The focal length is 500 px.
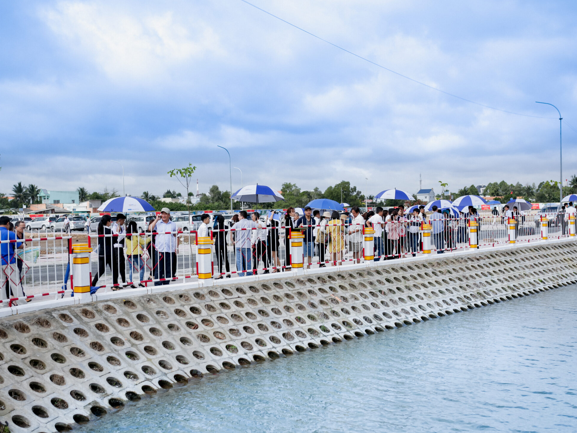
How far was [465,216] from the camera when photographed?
2019cm

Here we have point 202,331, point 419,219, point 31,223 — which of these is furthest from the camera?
point 31,223

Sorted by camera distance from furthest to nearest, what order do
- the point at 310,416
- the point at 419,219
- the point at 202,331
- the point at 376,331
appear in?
the point at 419,219
the point at 376,331
the point at 202,331
the point at 310,416

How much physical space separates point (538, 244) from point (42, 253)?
77.0 ft

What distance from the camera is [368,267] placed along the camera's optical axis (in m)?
15.0

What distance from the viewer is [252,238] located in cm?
1278

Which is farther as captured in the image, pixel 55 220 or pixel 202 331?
pixel 55 220

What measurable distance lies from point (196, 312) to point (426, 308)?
7428mm

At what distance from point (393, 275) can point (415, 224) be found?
2.79 m

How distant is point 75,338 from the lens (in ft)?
27.8

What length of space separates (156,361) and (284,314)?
11.9ft

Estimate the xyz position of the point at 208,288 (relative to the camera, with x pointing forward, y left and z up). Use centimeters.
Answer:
(1124, 181, -164)

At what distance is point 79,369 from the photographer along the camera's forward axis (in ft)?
26.2

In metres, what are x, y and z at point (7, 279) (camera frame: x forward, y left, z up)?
(8.93, 5.08, -1.15)

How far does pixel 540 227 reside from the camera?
2417 cm

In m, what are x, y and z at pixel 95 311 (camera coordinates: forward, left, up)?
(9.25, 3.61, -1.77)

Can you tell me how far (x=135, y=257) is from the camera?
10.9 meters

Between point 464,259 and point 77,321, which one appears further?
point 464,259

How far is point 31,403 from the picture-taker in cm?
697

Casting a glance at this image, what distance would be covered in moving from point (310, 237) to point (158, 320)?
18.6ft

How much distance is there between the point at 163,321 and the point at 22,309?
2.54m

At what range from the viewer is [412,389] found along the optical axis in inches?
349

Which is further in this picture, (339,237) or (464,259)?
(464,259)
